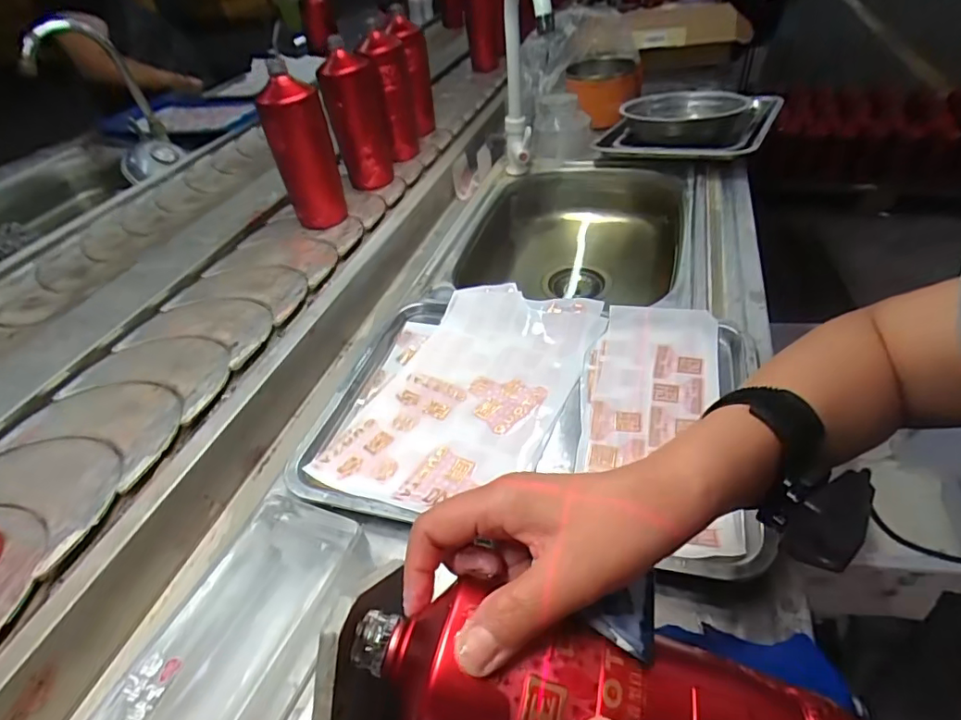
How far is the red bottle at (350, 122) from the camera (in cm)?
84.9
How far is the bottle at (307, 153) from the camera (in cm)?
75.2
